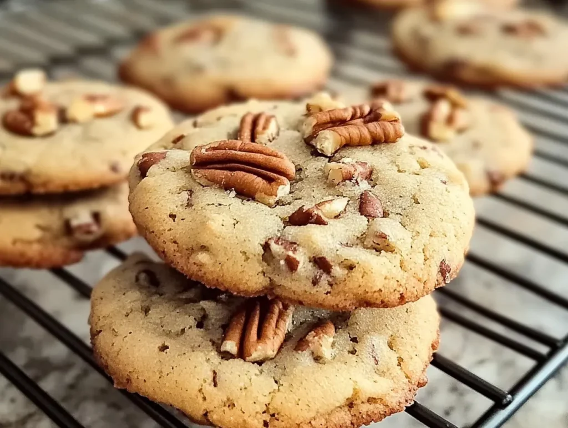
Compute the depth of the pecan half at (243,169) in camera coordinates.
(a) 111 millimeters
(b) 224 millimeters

b

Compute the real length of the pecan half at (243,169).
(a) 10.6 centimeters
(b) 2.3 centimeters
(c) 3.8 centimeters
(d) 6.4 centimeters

b

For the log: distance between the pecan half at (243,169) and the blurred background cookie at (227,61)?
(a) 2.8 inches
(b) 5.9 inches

b

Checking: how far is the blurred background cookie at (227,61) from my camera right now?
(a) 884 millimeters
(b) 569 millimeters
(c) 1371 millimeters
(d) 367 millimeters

d

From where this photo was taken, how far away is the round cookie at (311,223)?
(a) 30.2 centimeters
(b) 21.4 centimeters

b

